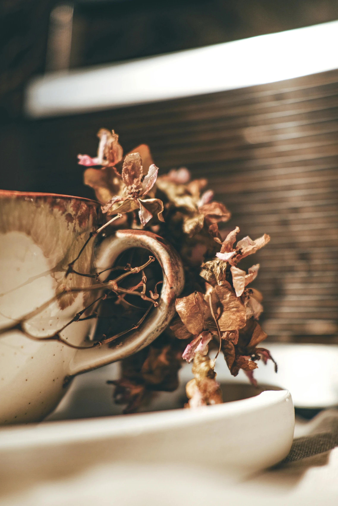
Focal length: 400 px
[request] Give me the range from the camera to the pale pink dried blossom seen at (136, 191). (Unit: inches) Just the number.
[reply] 6.7
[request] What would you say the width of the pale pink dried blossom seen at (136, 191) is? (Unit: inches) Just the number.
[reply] 1.0
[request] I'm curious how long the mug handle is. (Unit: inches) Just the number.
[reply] 2.2
